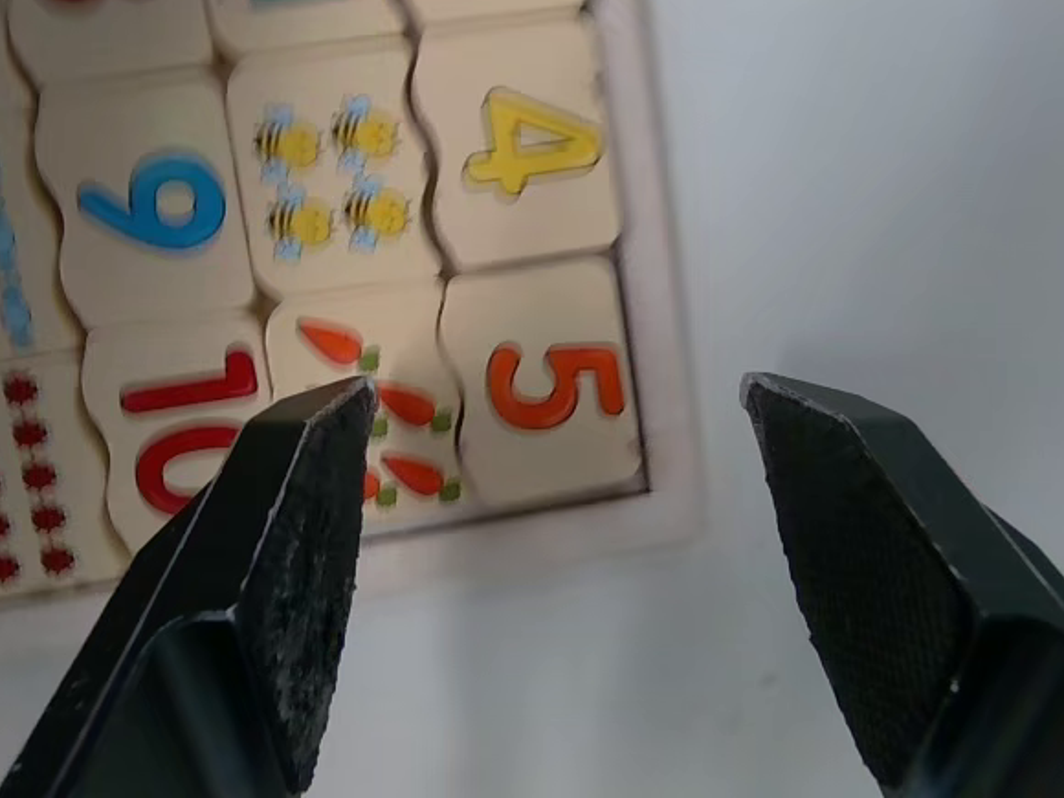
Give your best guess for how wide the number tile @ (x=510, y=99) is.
Somewhere near 2.6 cm.
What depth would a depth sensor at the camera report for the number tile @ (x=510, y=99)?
About 10.7 cm from the camera.
